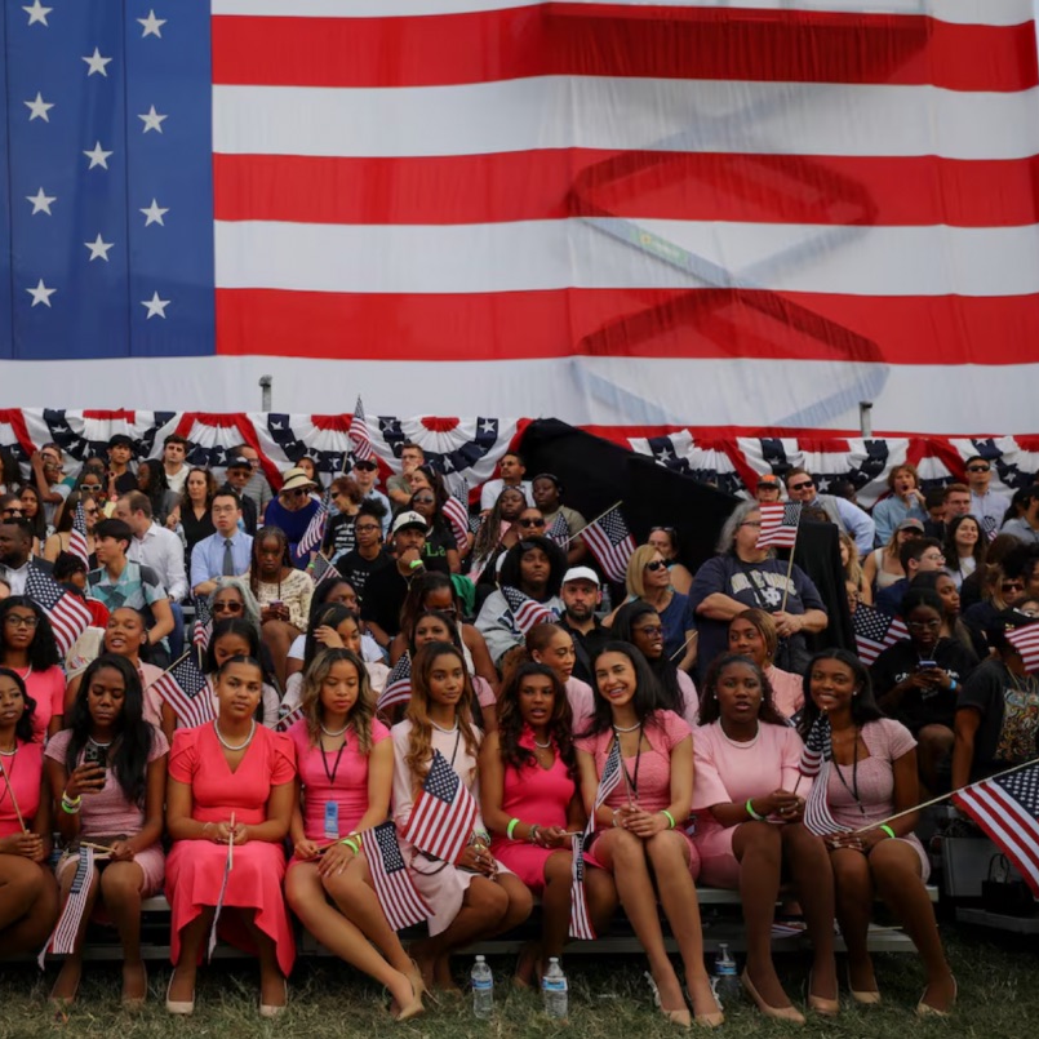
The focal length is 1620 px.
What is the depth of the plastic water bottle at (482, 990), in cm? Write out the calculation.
Endpoints: (481, 954), (485, 1019)
Real span ~ 23.4 cm
Span in the image = sqrt((485 - 481)**2 + (1019 - 954)**2) = 65 px
Distance = focal length * real span / span in the image = 1620 * 23.4 / 65 = 583.2 cm
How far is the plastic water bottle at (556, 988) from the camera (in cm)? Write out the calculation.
Endpoints: (554, 957), (554, 1019)
Real span ~ 22.2 cm
Span in the image = 1019 - 957 = 62 px
Distance = focal length * real span / span in the image = 1620 * 22.2 / 62 = 580.1 cm
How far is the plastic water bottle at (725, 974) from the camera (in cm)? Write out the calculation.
Endpoints: (721, 943), (728, 1005)
Real span ~ 22.9 cm
Span in the image = sqrt((728 - 721)**2 + (1005 - 943)**2) = 62 px
Distance = focal length * real span / span in the image = 1620 * 22.9 / 62 = 598.4 cm
